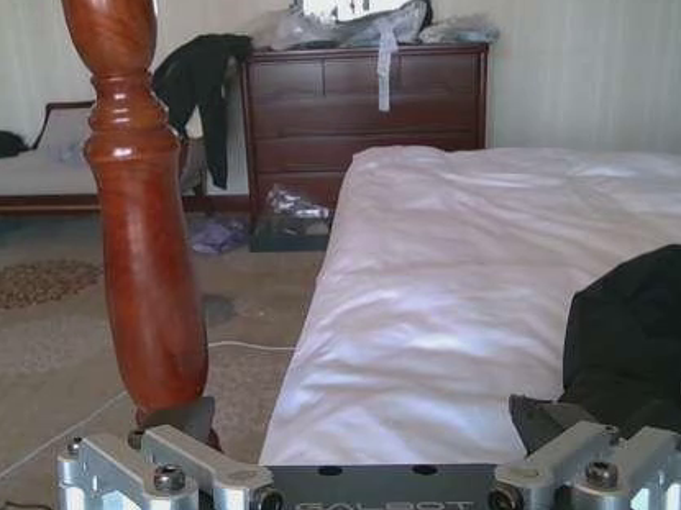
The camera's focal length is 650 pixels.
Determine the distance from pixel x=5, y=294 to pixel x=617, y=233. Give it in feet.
approximately 7.8 ft

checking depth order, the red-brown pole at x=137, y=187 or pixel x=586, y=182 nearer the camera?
the red-brown pole at x=137, y=187

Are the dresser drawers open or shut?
The dresser drawers look shut.

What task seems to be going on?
The gripper seems to be handling a dark piece of fabric on or beside the bed.

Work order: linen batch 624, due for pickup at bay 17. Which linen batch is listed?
The work order lists linen batch 624.

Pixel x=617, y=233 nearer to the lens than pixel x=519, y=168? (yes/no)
yes

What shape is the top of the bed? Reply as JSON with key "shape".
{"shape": "rectangular"}

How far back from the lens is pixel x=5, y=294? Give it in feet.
approximately 8.4 ft

